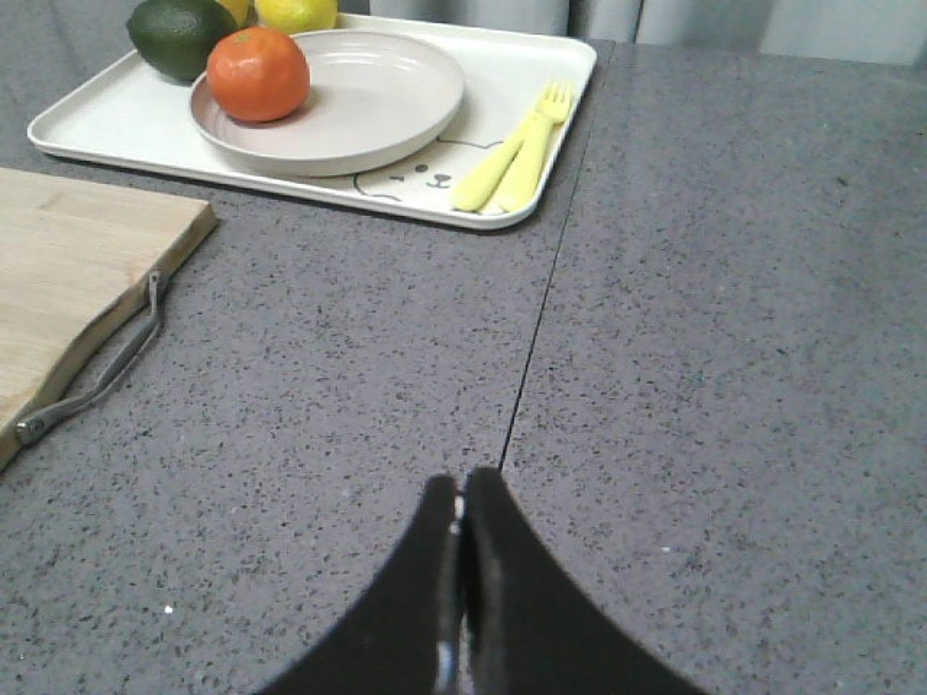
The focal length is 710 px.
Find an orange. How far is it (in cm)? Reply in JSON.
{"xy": [255, 68], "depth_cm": 49.8}
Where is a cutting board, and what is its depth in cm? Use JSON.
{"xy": [81, 242], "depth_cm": 42.1}
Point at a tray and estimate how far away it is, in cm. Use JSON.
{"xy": [126, 119], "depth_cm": 55.1}
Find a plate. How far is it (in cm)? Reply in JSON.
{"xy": [387, 90], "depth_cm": 57.8}
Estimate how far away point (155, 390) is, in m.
0.36
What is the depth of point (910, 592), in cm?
28.0
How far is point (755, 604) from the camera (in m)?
0.28
